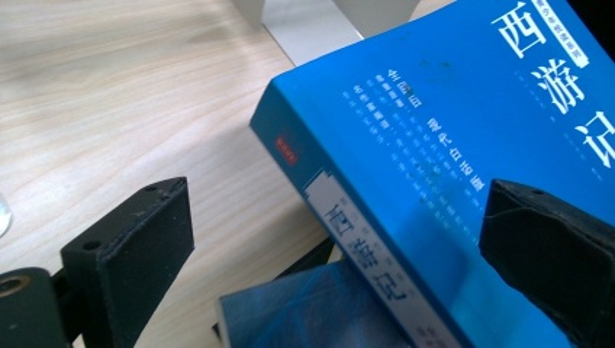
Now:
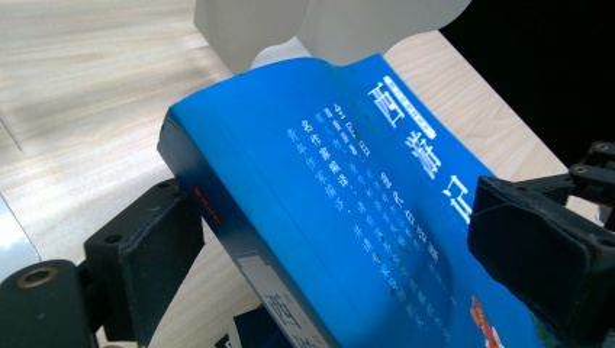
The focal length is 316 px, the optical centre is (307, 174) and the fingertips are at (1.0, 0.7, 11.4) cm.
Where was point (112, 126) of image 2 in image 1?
[104, 73]
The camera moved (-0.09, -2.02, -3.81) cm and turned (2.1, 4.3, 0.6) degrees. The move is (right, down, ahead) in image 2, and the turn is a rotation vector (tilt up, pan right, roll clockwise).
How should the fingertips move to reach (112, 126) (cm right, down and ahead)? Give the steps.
Match in image 1: (104, 73)
Lens distortion: small
Without the rotation = (104, 73) rotated by (-2.1, -4.3, -0.6) degrees = (70, 83)
Parallax in y = 83 - 126 = -43 px
Pixels from centre = 83 - 174 = -91 px
Depth = (focal length * move down - pixels from centre * move ahead) / parallax = (316 * (-2.02) - (-91) * (-3.81)) / (-43) = (-638.32 - 346.71) / (-43) = -985.03 / (-43) = 22.9 cm
Right of the camera = (x - centre x) * depth / focal length = (112 - 307) * 22.9 / 316 = -14.1 cm
Down from the camera = (y - centre y) * depth / focal length = (126 - 174) * 22.9 / 316 = -3.5 cm
Offset = (right, down, depth) - fingertips = (-14.1, -3.5, 22.9) - (1.0, 0.7, 11.4) = (-15.1, -4.2, 11.5) cm
Would the fingertips close on that exact spot? no
